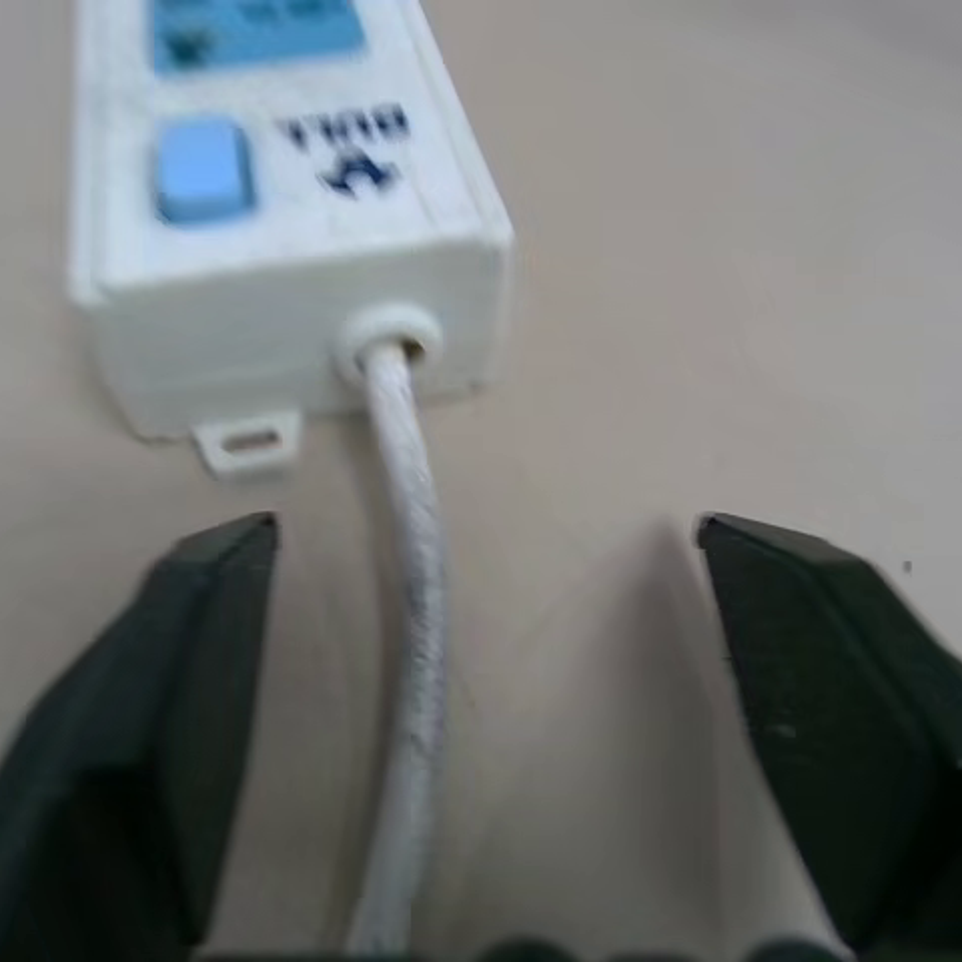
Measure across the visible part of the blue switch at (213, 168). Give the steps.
Actual size ≈ 1.3 cm
Edges: (155, 177), (248, 164)
Size in pixels = sqrt((248 - 155)^2 + (177 - 164)^2) = 94 px
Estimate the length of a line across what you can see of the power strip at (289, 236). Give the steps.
Actual size ≈ 5.9 cm
Edges: (73, 236), (512, 236)
Size in pixels = 512 - 73 = 439 px
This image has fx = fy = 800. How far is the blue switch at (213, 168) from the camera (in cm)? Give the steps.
Depth = focal length * actual size / size in pixels = 800 * 1.3 / 94 = 11.1 cm
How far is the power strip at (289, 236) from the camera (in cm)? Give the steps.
Depth = focal length * actual size / size in pixels = 800 * 5.9 / 439 = 10.8 cm
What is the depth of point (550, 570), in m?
0.113
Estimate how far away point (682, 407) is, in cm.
12.9
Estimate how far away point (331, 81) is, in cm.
12.2
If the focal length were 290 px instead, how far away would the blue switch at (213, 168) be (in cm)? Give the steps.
Depth = focal length * actual size / size in pixels = 290 * 1.3 / 94 = 4.0 cm
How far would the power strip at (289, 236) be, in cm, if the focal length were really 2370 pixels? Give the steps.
Depth = focal length * actual size / size in pixels = 2370 * 5.9 / 439 = 31.9 cm
